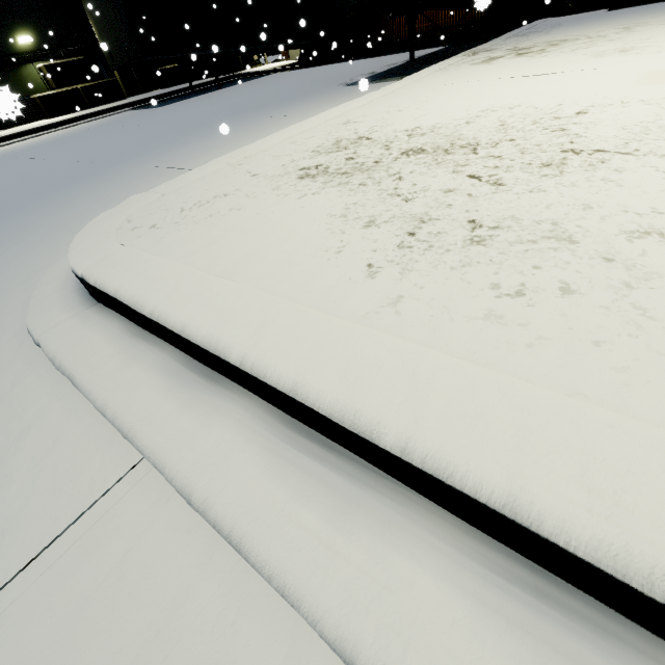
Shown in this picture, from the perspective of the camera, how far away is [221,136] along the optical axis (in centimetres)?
624

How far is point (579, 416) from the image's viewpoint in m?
0.82

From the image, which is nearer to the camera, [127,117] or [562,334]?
[562,334]

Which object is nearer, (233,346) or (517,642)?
(517,642)

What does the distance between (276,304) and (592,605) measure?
1.25 metres

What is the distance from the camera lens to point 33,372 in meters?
1.83

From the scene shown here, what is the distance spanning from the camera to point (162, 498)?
3.78 ft

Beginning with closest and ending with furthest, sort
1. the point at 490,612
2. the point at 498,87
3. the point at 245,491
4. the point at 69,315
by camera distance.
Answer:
1. the point at 490,612
2. the point at 245,491
3. the point at 69,315
4. the point at 498,87

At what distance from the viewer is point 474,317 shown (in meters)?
1.17

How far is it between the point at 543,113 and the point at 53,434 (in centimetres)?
415

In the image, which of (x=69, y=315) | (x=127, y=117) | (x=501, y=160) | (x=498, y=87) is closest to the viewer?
(x=69, y=315)

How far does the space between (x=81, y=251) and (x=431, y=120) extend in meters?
3.33

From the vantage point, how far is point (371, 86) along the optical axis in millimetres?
7840

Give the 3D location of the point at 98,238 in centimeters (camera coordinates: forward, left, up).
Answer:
(238, 168, 67)

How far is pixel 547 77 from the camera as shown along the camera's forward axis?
3961 mm

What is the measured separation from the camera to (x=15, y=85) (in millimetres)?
15547

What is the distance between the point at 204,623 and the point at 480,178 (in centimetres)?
247

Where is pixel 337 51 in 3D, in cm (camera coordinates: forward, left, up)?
(2036, -29, 1721)

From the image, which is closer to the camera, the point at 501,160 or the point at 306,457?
the point at 306,457

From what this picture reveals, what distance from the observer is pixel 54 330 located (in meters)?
1.95

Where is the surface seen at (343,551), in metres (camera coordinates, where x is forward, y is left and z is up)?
(0.89, -0.03, -0.58)

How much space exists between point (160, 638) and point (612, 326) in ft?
5.17

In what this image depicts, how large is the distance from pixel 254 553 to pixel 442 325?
919 mm
